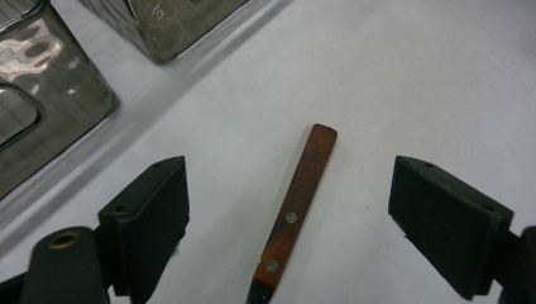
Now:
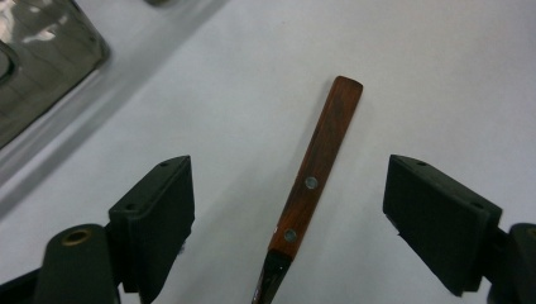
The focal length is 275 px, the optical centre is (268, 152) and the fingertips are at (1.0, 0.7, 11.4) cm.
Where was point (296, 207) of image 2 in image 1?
[278, 240]
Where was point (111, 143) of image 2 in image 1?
[115, 181]
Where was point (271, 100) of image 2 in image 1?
[257, 144]
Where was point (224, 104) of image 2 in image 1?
[216, 148]
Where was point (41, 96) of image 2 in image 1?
[57, 141]
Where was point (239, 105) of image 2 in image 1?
[229, 149]
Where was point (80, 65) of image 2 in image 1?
[93, 114]
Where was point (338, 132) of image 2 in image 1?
[315, 172]
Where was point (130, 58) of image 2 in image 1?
[137, 108]
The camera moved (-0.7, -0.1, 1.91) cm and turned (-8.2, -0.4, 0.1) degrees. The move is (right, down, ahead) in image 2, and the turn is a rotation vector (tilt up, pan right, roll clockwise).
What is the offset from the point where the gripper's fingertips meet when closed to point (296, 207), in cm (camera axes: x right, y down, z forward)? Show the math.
In image 1: (278, 240)
Lens distortion: small
With the camera's turn undone = (278, 240) rotated by (8.2, 0.4, -0.1) degrees = (280, 198)
Shift in x = 280 - 296 = -16 px
Pixels from centre = 280 - 268 = 12 px
Depth = (focal length · move right - pixels from centre · move ahead) / shift = (275 · (-0.7) - 12 · 1.91) / (-16) = (-192.5 - 22.92) / (-16) = -215.42 / (-16) = 13.5 cm
Right of the camera = (x - centre x) · depth / focal length = (296 - 268) · 13.5 / 275 = 1.4 cm
Down from the camera = (y - centre y) · depth / focal length = (207 - 152) · 13.5 / 275 = 2.7 cm
From the fingertips = (right, down, depth) - fingertips = (1.4, 2.7, 13.5) - (1.0, 0.7, 11.4) = (0.4, 2.0, 2.1) cm
Between the fingers? no
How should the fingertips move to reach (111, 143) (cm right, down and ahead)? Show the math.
In image 1: (115, 181)
Lens distortion: small
With the camera's turn undone = (115, 181) rotated by (8.2, 0.4, -0.1) degrees = (118, 142)
Shift in x = 118 - 111 = 7 px, too small to triangulate
Depth ≈ 14.0 cm
Right of the camera = (x - centre x) · depth / focal length = (111 - 268) · 14.0 / 275 = -8.0 cm
Down from the camera = (y - centre y) · depth / focal length = (143 - 152) · 14.0 / 275 = -0.5 cm
From the fingertips = (right, down, depth) - fingertips = (-8.0, -0.5, 14.0) - (1.0, 0.7, 11.4) = (-9.0, -1.2, 2.6) cm
Between the fingers? no
